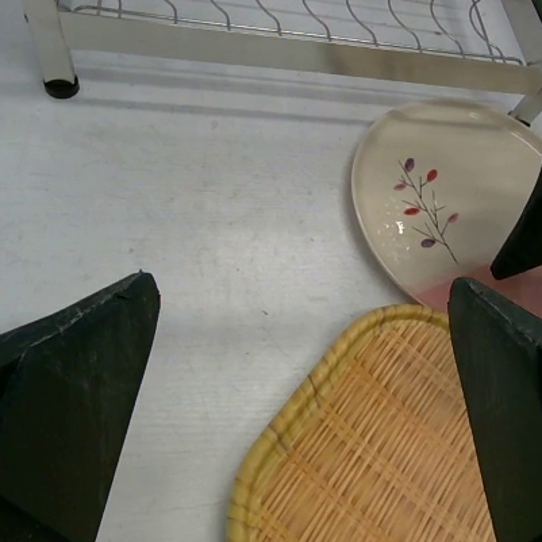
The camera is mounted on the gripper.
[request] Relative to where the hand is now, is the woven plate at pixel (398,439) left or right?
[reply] right
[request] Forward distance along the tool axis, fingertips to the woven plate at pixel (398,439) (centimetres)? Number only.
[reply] 2.1
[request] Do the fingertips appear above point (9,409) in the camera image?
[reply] yes
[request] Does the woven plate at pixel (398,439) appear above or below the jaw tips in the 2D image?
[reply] below
